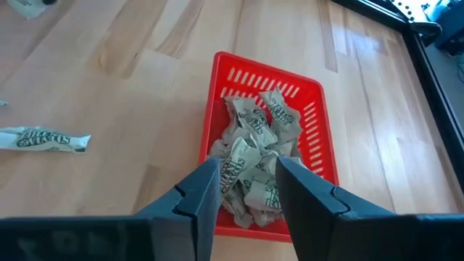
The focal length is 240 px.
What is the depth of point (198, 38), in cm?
29.0
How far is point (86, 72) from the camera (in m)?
0.221
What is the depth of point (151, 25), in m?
0.275
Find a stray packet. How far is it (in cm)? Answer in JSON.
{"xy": [36, 138], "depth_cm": 17.1}
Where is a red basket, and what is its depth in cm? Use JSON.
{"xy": [243, 77], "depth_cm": 22.9}
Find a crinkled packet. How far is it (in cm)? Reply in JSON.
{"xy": [286, 126], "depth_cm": 22.6}
